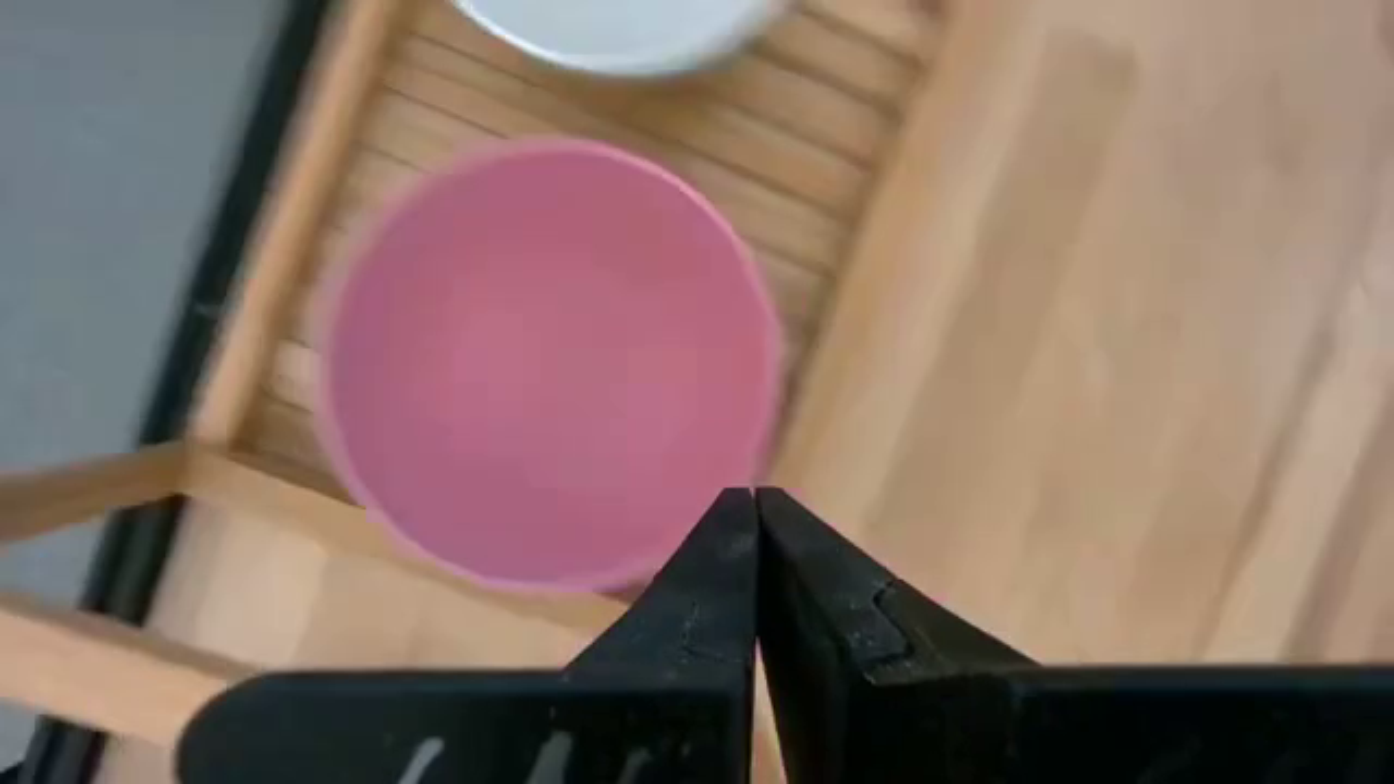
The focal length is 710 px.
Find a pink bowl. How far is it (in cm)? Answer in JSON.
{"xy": [545, 358], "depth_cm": 27.2}
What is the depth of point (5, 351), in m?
1.003
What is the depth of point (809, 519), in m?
0.091
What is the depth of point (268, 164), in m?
0.294
